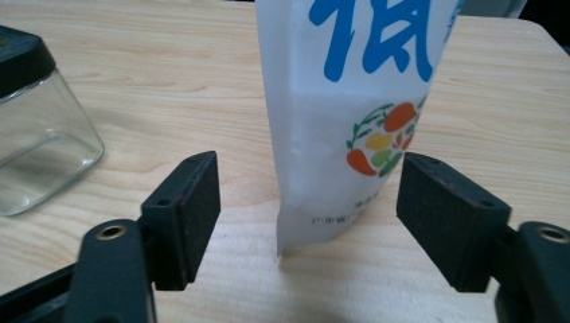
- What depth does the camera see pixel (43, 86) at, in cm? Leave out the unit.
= 15.5
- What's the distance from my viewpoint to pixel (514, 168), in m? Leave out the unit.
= 0.189
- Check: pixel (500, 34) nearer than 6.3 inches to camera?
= Nope
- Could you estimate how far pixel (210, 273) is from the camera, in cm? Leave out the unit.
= 14.5
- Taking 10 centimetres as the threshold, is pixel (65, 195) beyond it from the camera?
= Yep
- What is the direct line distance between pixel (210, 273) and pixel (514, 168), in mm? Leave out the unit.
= 198
